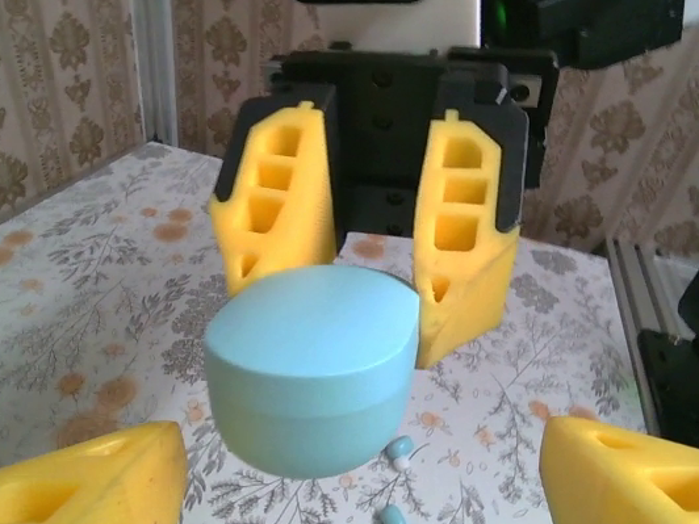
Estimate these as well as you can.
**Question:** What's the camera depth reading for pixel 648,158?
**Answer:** 0.665 meters

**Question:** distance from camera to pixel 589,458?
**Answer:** 0.075 meters

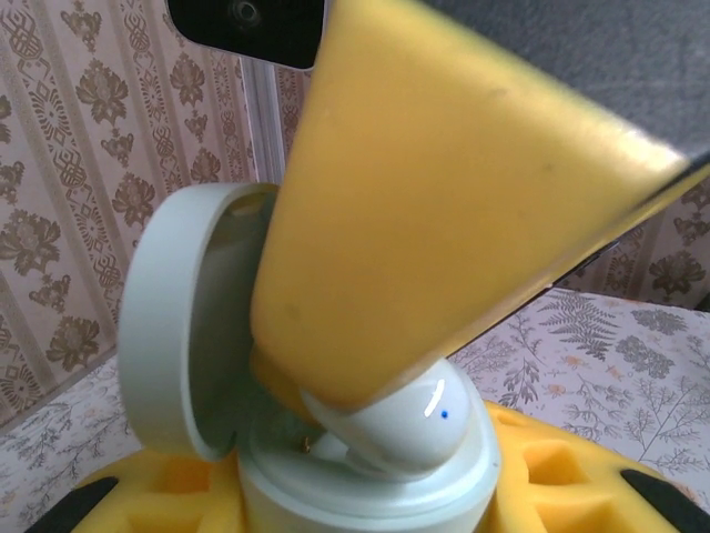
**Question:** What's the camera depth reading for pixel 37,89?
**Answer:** 0.450 meters

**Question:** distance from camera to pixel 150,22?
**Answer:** 0.556 meters

